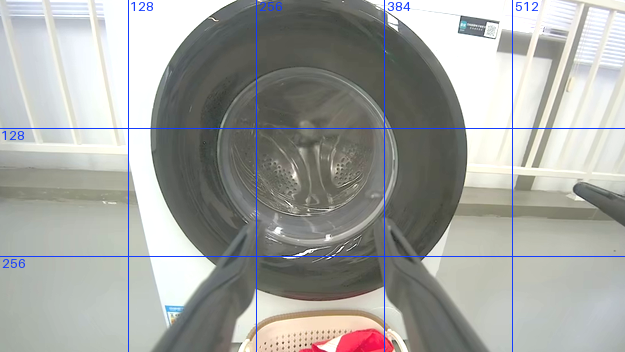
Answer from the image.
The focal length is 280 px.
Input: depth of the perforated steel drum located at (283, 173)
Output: 54.4 cm
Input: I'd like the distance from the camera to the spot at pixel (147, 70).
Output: 45.0 cm
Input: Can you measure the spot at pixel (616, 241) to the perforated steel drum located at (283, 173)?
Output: 170.0 cm
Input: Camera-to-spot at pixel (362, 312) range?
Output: 58.6 cm
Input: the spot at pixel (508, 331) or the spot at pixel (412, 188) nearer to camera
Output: The spot at pixel (412, 188)
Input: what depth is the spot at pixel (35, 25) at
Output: 126.7 cm
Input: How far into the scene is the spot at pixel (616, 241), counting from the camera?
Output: 117.7 cm
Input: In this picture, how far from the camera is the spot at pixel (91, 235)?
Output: 111.1 cm
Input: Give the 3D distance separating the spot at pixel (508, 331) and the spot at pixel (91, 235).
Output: 150.9 cm
